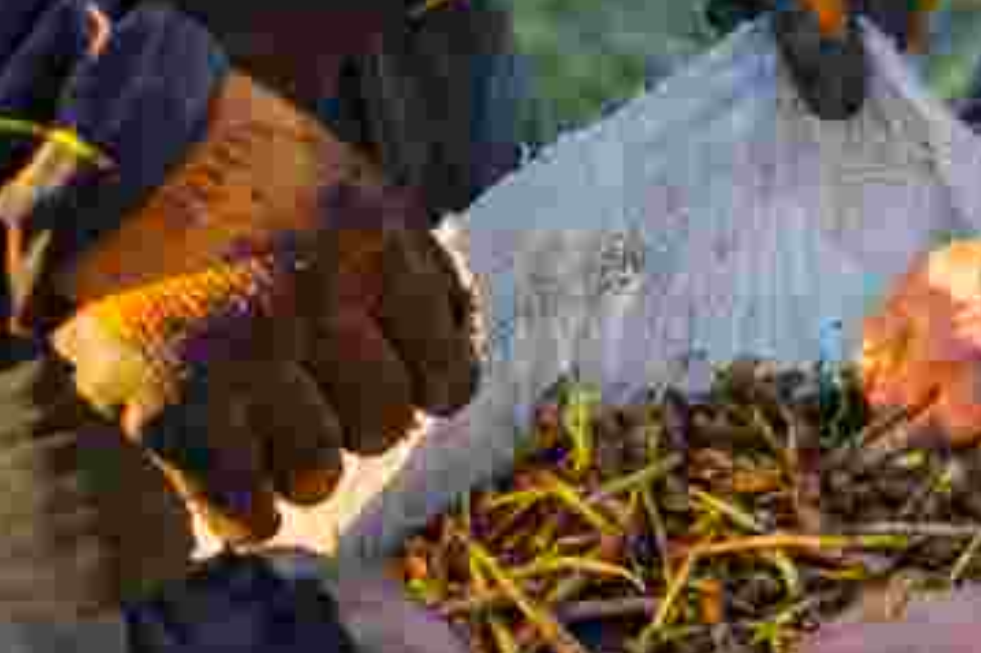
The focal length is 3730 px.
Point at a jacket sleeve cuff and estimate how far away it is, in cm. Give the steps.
Position in the image: (121, 159)
Edges: (12, 323), (198, 23)
Size in pixels = √((198 − 12)² + (323 − 23)²) = 353 px
Actual size ≈ 10.7 cm
Depth = focal length × actual size / size in pixels = 3730 × 10.7 / 353 = 113.1 cm
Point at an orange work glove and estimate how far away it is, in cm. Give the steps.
Position in the image: (266, 318)
Edges: (217, 531), (318, 121)
Size in pixels = √((318 − 217)² + (531 − 121)²) = 422 px
Actual size ≈ 13.4 cm
Depth = focal length × actual size / size in pixels = 3730 × 13.4 / 422 = 118.4 cm
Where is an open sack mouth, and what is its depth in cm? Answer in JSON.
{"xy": [714, 580], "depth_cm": 129.0}
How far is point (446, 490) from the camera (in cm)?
135.0
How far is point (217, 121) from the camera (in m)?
1.15
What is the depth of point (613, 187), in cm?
136.5
